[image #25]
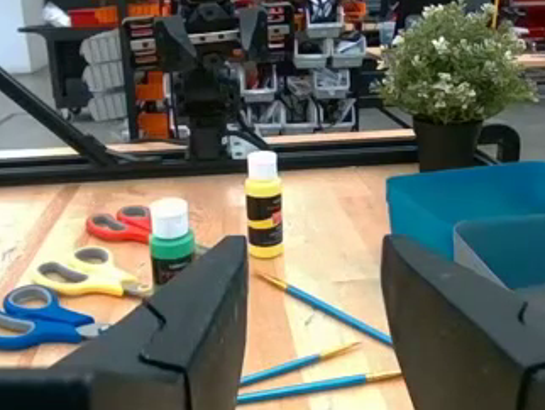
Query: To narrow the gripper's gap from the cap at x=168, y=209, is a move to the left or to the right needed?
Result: left
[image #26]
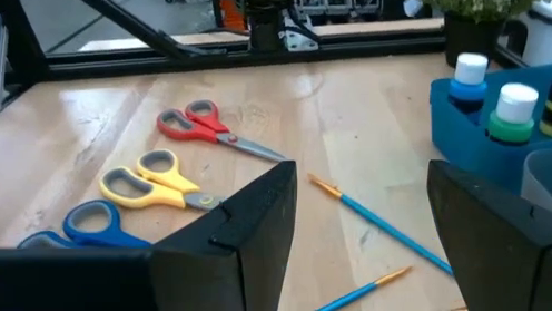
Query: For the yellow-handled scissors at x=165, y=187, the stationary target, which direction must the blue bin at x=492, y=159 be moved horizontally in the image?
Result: left
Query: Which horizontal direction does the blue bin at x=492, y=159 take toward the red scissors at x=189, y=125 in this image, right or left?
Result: left
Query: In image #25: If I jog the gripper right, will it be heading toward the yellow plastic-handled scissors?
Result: Nope
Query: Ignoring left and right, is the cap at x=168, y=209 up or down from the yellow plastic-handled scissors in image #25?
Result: up
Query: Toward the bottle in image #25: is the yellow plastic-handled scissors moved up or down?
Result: up
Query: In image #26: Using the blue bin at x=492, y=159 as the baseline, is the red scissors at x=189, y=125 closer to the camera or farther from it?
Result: farther
